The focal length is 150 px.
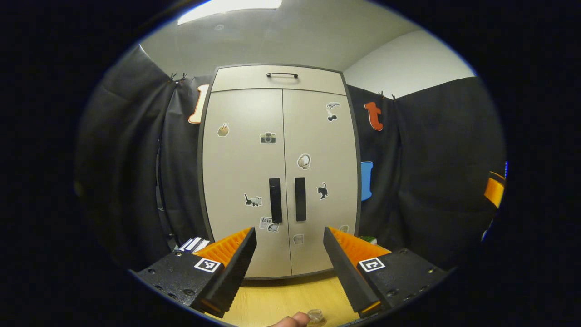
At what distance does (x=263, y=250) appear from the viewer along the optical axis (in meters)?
0.387

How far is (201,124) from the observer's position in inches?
14.73

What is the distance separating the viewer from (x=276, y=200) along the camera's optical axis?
379mm

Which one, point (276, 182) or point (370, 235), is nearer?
point (276, 182)

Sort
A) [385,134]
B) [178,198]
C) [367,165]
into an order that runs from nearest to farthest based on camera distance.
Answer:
[178,198], [367,165], [385,134]

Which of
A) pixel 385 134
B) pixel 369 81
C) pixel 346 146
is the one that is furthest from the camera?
pixel 369 81

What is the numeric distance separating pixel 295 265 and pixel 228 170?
1.421 ft

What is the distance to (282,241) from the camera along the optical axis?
0.398 meters

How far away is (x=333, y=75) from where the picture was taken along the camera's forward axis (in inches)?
17.94

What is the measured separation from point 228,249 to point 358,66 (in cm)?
245.3

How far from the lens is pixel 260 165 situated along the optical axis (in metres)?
0.398

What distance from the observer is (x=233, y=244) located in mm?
107

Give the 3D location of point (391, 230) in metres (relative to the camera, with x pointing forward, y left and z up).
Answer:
(0.906, -0.887, -0.644)

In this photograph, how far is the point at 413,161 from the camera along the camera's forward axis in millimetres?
827

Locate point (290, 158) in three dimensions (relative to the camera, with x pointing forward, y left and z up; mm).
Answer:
(411, -2, 22)

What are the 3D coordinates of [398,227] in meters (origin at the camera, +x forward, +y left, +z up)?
(0.870, -0.932, -0.603)

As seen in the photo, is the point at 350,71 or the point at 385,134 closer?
the point at 385,134

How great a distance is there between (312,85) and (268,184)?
0.415 meters

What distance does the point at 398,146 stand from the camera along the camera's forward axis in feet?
3.035

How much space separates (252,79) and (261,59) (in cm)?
156.8

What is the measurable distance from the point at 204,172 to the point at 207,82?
71.7 cm

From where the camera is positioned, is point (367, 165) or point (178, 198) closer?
point (178, 198)

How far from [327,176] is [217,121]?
1.267 feet
